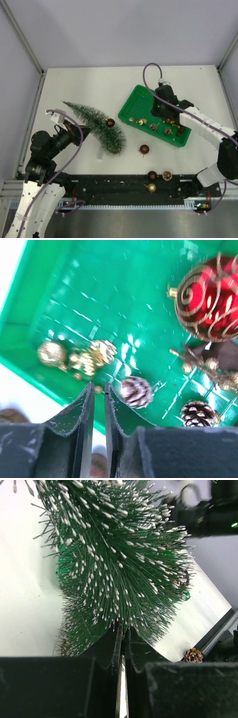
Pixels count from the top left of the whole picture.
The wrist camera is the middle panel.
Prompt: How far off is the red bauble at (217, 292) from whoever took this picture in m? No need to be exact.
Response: 0.15

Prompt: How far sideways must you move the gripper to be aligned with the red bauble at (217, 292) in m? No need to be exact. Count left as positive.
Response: -0.10

